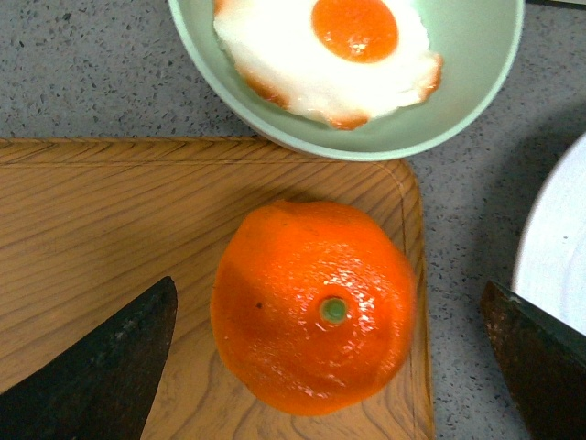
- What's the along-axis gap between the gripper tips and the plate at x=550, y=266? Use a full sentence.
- For the fingertips to be even with the plate at x=550, y=266, the arm must advance 5.5 cm.
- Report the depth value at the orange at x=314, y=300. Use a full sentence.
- The estimated depth of the orange at x=314, y=300 from the camera is 10.6 cm.
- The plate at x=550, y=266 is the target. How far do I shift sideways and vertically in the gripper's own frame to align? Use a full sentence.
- To center the plate at x=550, y=266 on the tool axis, the gripper moves 10.8 cm to the right and 3.2 cm down.
